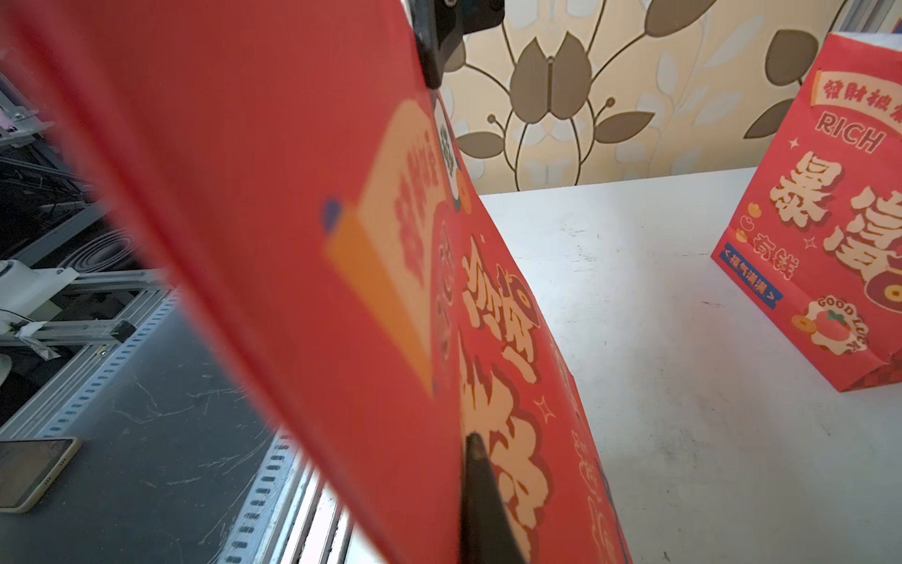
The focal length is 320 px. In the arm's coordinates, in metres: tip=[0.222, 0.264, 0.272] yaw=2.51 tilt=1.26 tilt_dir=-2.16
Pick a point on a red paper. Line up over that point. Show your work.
Red paper: at (809, 247)
Spot straight below the gripper: (460, 456)
Offset right in the image ≈ 0.349 m
Offset up in the image ≈ 0.228 m
Image right, in the arm's axes = (cos(yaw), sin(yaw)) = (cos(2.51), sin(2.51)) = (-0.807, 0.590)
Image up, in the arm's axes = (-sin(yaw), cos(yaw)) = (-0.590, -0.807)
Move = offset right × image right + offset up × image up = 0.349 × (-0.807, 0.590) + 0.228 × (-0.590, -0.807) = (-0.416, 0.022) m
Goal = tip + move = (0.222, 0.264) + (-0.416, 0.022) = (-0.194, 0.286) m
Length of the move = √((-0.416)² + 0.022²) = 0.417 m
Already lined up (within 0.02 m)? 0.417 ≥ 0.02, so no
